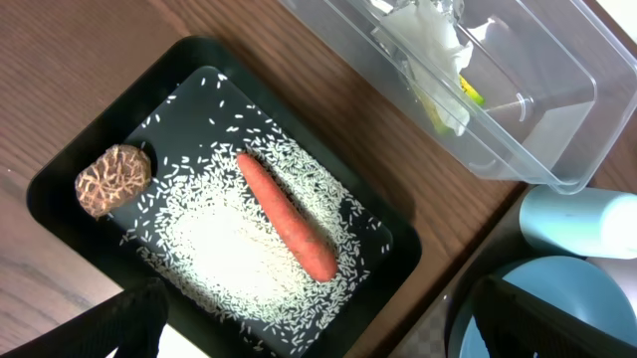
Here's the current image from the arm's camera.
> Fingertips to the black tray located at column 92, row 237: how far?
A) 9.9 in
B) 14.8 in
A
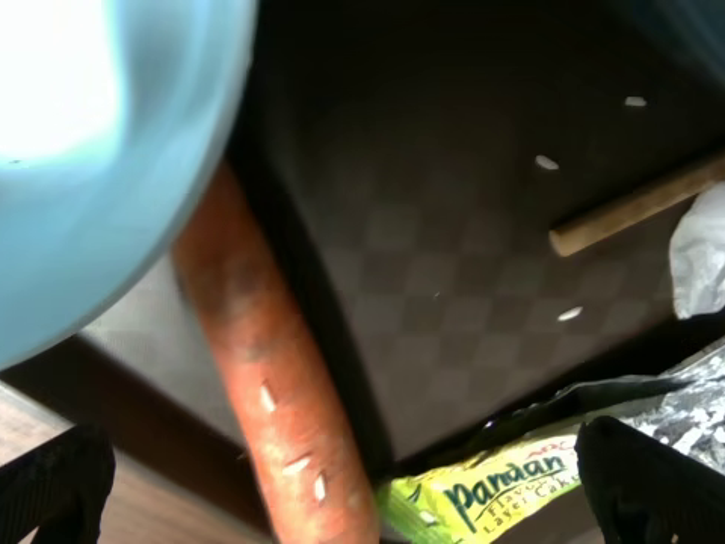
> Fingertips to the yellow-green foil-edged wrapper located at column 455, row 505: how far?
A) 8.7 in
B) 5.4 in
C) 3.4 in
C
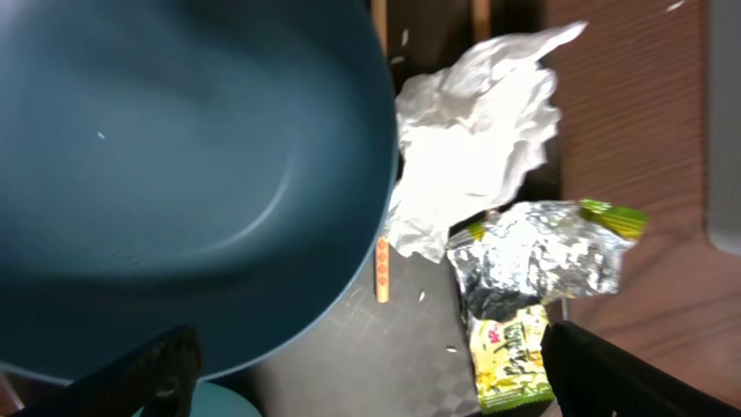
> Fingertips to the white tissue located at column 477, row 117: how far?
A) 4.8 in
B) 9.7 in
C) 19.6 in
A
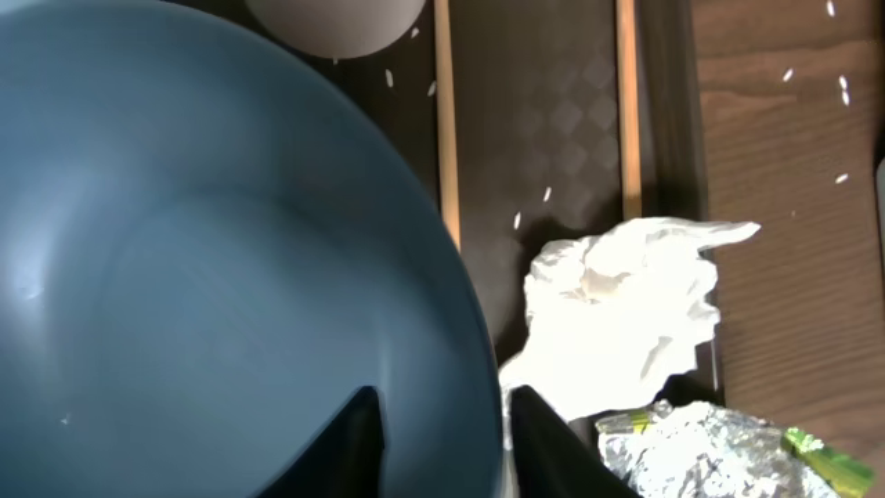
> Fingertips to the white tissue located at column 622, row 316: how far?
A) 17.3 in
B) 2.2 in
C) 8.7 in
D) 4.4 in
D
